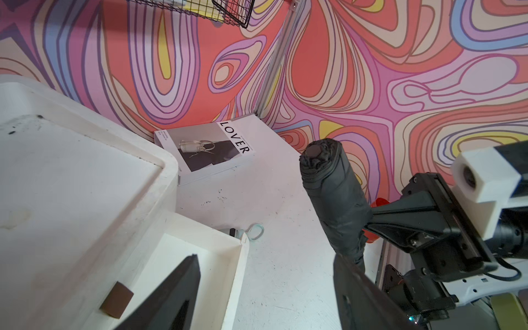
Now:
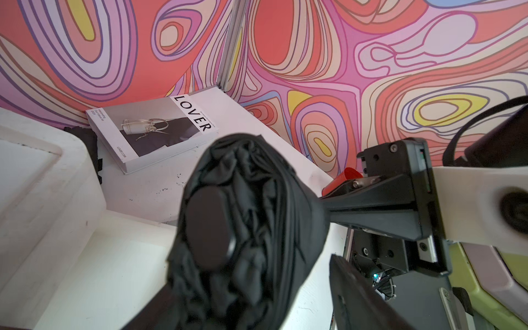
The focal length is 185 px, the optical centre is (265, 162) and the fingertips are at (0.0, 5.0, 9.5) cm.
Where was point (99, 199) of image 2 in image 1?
[174, 203]
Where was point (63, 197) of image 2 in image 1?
[164, 197]
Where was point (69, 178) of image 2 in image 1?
[168, 184]
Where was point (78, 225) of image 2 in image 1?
[162, 221]
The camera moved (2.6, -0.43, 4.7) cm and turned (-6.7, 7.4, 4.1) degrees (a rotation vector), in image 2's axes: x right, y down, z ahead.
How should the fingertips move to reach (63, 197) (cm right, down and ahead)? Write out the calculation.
In image 1: (164, 197)
Lens distortion: small
Without the rotation = (164, 197) rotated by (6.7, -7.4, -4.1) degrees = (135, 185)
Disparity in x = 135 - 63 = 72 px
Pixels from centre = 135 - 265 = -130 px
Depth = (focal length · move right - pixels from centre · move ahead) / disparity = (185 · 2.6 - (-130) · 4.7) / 72 = (481 - (-611)) / 72 = 1092 / 72 = 15.2 cm
Right of the camera ≈ -16.6 cm
Down from the camera ≈ 2.7 cm
Offset = (right, down, depth) - fingertips = (-16.6, 2.7, 15.2) - (0.0, 5.0, 9.5) = (-16.6, -2.3, 5.7) cm
Between the fingers? no
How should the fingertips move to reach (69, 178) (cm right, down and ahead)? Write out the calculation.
In image 1: (168, 184)
Lens distortion: small
Without the rotation = (168, 184) rotated by (6.7, -7.4, -4.1) degrees = (138, 171)
Disparity in x = 138 - 69 = 69 px
Pixels from centre = 138 - 265 = -127 px
Depth = (focal length · move right - pixels from centre · move ahead) / disparity = (185 · 2.6 - (-127) · 4.7) / 69 = (481 - (-596.9)) / 69 = 1077.9 / 69 = 15.6 cm
Right of the camera = (x - centre x) · depth / focal length = (69 - 265) · 15.6 / 185 = -16.5 cm
Down from the camera = (y - centre y) · depth / focal length = (178 - 162) · 15.6 / 185 = 1.3 cm
Offset = (right, down, depth) - fingertips = (-16.5, 1.3, 15.6) - (0.0, 5.0, 9.5) = (-16.5, -3.7, 6.1) cm
Between the fingers? no
